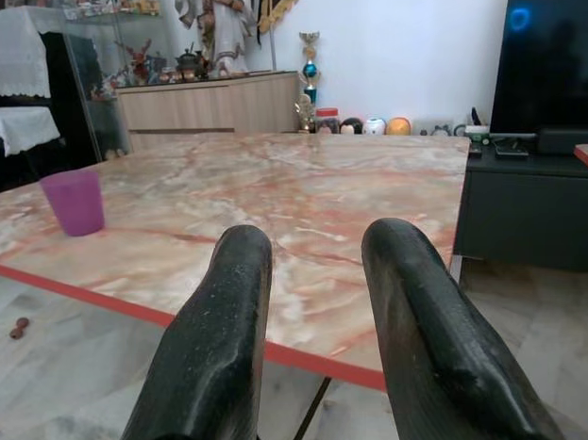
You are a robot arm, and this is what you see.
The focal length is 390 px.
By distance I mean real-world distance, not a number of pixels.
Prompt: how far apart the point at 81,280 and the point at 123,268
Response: Close to 4.4 centimeters.

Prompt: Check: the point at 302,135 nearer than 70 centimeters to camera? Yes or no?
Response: no

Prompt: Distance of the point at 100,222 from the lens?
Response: I'd say 55.4 centimeters.

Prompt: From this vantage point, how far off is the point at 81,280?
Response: It's 42.3 centimeters away.

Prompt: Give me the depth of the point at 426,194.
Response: The camera is 59.8 centimeters from the point at 426,194.

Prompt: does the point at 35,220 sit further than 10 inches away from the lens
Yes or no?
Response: yes

